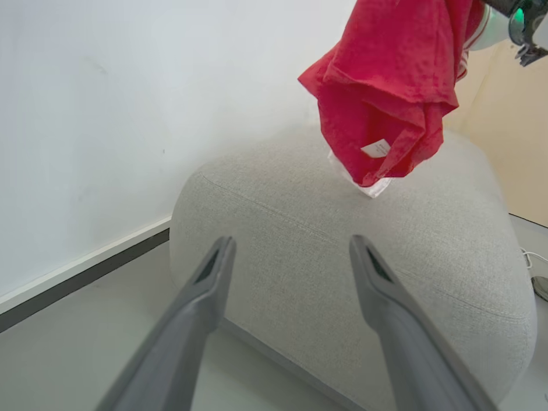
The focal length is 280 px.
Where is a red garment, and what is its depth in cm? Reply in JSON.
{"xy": [388, 87], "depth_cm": 26.6}
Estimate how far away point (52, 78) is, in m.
0.409
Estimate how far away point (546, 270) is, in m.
1.070
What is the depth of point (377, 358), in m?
0.362
